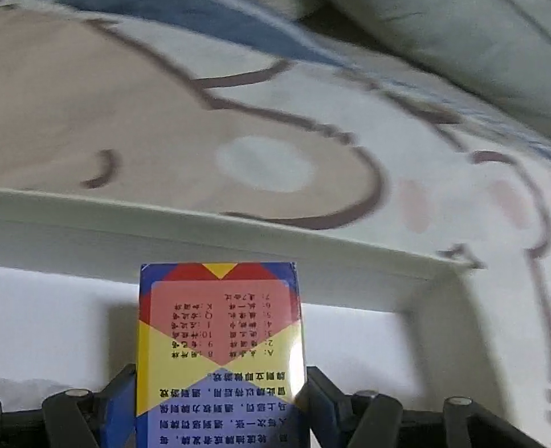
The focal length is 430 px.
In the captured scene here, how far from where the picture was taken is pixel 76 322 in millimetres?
165

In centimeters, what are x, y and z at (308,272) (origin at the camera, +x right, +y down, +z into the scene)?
(1.6, 2.2, 20.0)

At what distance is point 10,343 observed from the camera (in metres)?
0.15

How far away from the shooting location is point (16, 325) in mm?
153

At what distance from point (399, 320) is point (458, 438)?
6.29 inches

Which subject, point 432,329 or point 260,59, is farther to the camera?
point 260,59

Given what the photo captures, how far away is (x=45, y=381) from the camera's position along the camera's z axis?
0.14m

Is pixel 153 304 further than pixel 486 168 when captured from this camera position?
No

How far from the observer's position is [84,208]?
155 millimetres

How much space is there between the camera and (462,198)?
319 millimetres

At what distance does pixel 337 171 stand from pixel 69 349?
21.0 centimetres

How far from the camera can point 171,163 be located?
0.829 ft

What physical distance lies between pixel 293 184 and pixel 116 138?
117 mm

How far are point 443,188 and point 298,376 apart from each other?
9.32 inches

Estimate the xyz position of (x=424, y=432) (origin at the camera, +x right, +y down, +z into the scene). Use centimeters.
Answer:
(3.8, 5.0, 9.1)

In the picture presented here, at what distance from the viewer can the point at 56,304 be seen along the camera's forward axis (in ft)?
0.55

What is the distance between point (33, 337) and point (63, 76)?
0.19m

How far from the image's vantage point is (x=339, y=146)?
1.019 feet

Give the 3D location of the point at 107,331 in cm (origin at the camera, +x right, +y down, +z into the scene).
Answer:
(-7.1, 4.5, 16.8)

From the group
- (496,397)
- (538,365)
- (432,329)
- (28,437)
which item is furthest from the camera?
(538,365)

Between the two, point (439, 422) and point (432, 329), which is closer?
point (439, 422)

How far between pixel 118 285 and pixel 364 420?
13.5cm

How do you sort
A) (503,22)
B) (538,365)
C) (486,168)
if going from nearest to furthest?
(538,365) → (486,168) → (503,22)
